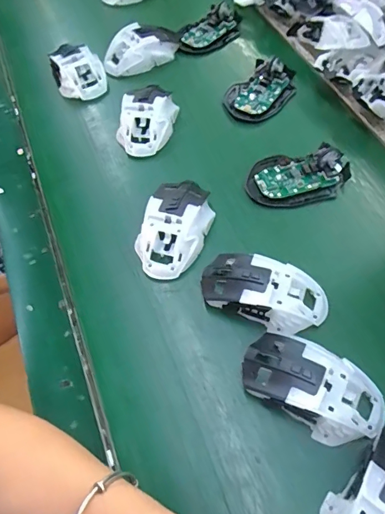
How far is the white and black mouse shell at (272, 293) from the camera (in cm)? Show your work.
Opposite edges: (205, 267), (325, 317)
Real size ≈ 12.1 cm
Size in the image = √((325 − 205)² + (317 − 267)²) = 130 px
Focal length ≈ 420 px
Depth = focal length × real size / size in the image = 420 × 12.1 / 130 = 39.1 cm
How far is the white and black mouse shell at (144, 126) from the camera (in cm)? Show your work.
Opposite edges: (148, 85), (148, 157)
Real size ≈ 8.9 cm
Size in the image = 157 − 85 = 72 px
Depth = focal length × real size / size in the image = 420 × 8.9 / 72 = 51.9 cm
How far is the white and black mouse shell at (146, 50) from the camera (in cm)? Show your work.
Opposite edges: (104, 58), (179, 37)
Real size ≈ 11.0 cm
Size in the image = √((179 − 104)² + (58 − 37)²) = 78 px
Depth = focal length × real size / size in the image = 420 × 11.0 / 78 = 59.2 cm
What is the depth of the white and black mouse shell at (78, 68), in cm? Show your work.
Opposite edges: (52, 72), (105, 72)
Real size ≈ 7.3 cm
Size in the image = 105 − 52 = 53 px
Depth = focal length × real size / size in the image = 420 × 7.3 / 53 = 57.8 cm
